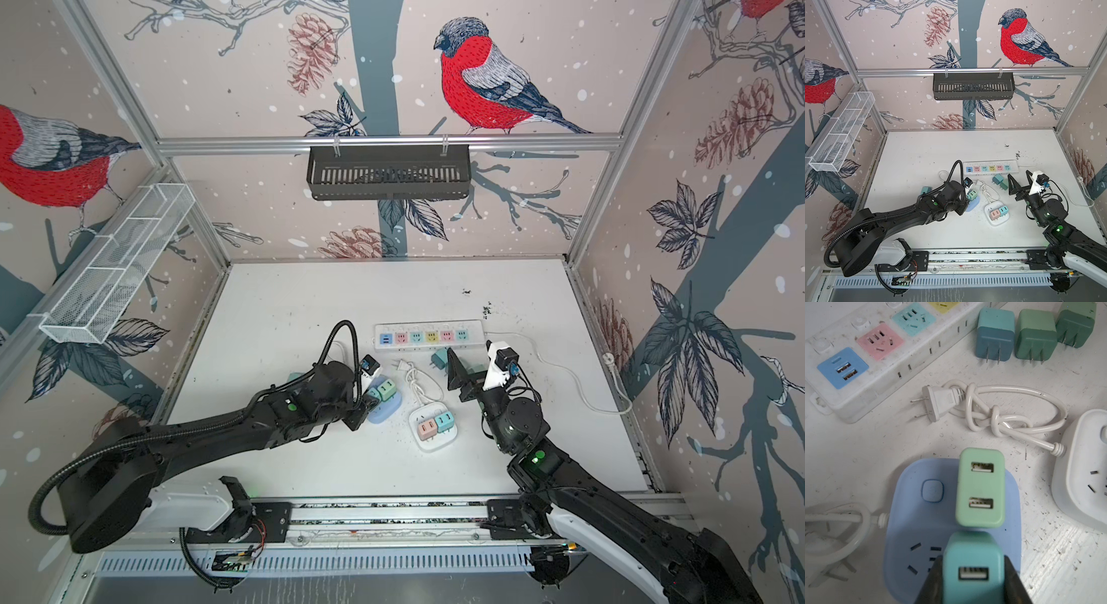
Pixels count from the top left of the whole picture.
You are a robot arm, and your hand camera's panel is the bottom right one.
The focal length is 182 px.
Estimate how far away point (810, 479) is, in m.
0.16
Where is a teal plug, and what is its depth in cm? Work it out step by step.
Pixel: (973, 572)
Edges: (942, 578), (1004, 578)
Apparent size = 1004 - 942 = 62 px
True size ≈ 2.5 cm
Distance = focal length * true size / apparent size = 182 * 2.5 / 62 = 7.3 cm
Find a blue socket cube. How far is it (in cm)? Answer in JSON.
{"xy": [910, 521], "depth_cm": 12.8}
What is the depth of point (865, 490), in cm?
16.4
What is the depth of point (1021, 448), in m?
0.19
